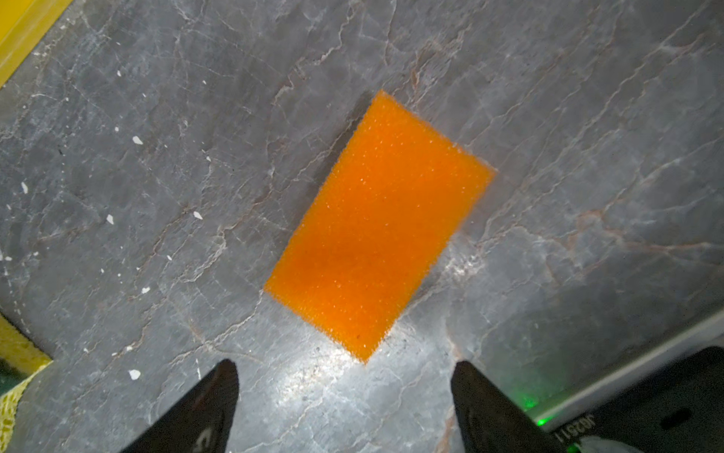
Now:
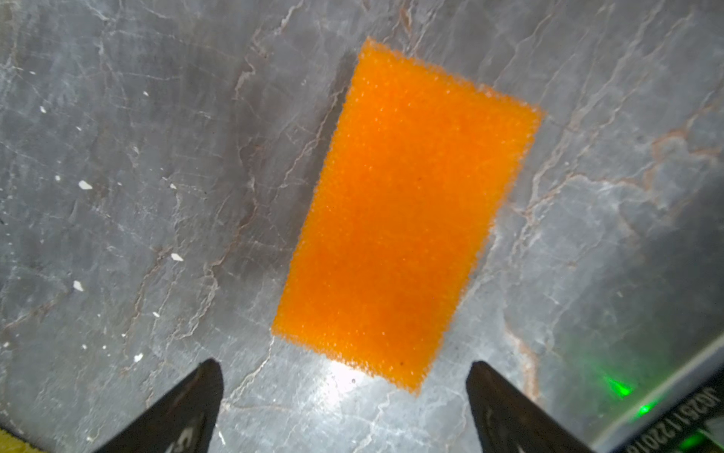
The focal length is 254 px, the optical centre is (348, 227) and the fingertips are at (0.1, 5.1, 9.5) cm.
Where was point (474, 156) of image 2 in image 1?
[441, 192]
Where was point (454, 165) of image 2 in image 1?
[426, 195]
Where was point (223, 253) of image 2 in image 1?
[236, 221]
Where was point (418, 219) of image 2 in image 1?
[392, 229]
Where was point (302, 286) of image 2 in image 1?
[295, 259]
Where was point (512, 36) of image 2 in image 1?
[490, 111]
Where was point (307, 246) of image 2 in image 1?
[305, 229]
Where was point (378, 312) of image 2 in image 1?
[348, 293]
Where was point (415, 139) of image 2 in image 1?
[401, 169]
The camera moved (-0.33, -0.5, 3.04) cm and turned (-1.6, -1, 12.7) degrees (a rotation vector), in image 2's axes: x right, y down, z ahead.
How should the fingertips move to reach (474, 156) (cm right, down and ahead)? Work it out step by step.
In image 1: (441, 192)
Lens distortion: small
Without the rotation = (441, 192) rotated by (1.6, 1, -12.7) degrees = (436, 164)
Shift in x = 436 - 474 = -38 px
Pixels from centre = 436 - 348 = 88 px
Depth = (focal length * move right - pixels from centre * move ahead) / shift = (254 * (-0.33) - 88 * 3.04) / (-38) = (-83.82 - 267.52) / (-38) = -351.34 / (-38) = 9.2 cm
Right of the camera ~ 4.6 cm
Down from the camera ~ -2.4 cm
Offset = (right, down, depth) - fingertips = (4.6, -2.4, 9.2) - (0.1, 5.1, 9.5) = (4.5, -7.5, -0.3) cm
If I closed now, would that point be between the fingertips? no
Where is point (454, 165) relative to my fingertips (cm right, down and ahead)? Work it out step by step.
In image 1: (426, 195)
Lens distortion: small
Without the rotation = (426, 195) rotated by (1.6, 1, -12.7) degrees = (421, 171)
Shift in x = 421 - 454 = -33 px
Pixels from centre = 421 - 348 = 73 px
Depth = (focal length * move right - pixels from centre * move ahead) / shift = (254 * (-0.33) - 73 * 3.04) / (-33) = (-83.82 - 221.92) / (-33) = -305.74 / (-33) = 9.3 cm
Right of the camera ~ 3.9 cm
Down from the camera ~ -2.1 cm
Offset = (right, down, depth) - fingertips = (3.9, -2.1, 9.3) - (0.1, 5.1, 9.5) = (3.8, -7.2, -0.2) cm
If I closed now, would that point be between the fingertips? no
